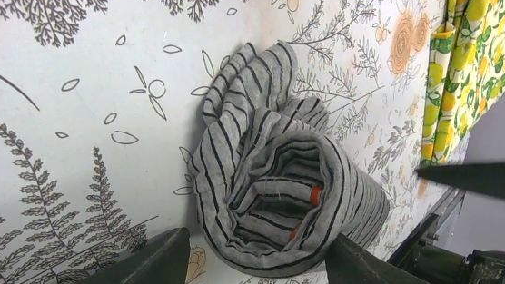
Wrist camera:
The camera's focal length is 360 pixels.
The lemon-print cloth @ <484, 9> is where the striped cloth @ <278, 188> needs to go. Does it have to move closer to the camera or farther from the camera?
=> farther
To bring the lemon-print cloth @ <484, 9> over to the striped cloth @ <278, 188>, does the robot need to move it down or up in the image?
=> down
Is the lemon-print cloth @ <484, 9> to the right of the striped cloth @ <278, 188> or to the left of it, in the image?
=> right
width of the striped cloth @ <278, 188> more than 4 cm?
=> Yes
